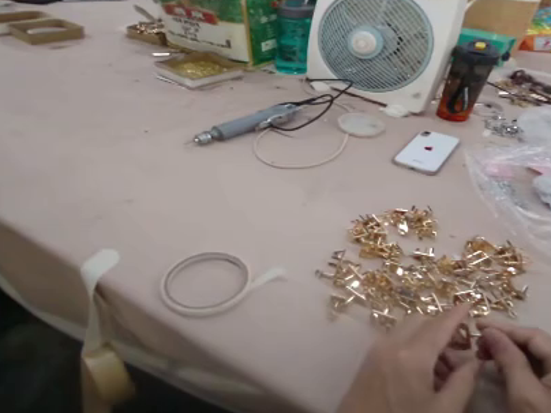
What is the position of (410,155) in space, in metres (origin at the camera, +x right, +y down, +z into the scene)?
(0.227, -0.109, 0.690)

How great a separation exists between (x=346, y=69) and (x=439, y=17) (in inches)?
9.83

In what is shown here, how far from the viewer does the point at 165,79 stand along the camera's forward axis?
3.087ft

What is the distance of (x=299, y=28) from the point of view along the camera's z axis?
0.91m

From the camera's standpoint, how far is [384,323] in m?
0.46

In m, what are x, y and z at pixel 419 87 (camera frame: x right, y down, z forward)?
(0.278, -0.302, 0.754)

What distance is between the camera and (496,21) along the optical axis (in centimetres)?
103.1

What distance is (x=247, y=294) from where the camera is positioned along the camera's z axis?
49.6 centimetres

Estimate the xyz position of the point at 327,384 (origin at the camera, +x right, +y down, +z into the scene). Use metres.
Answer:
(0.050, 0.194, 0.428)

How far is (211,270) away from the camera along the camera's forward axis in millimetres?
522

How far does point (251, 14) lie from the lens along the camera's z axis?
0.86m

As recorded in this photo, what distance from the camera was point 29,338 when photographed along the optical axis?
4.306 ft

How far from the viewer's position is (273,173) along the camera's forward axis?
65.6 cm
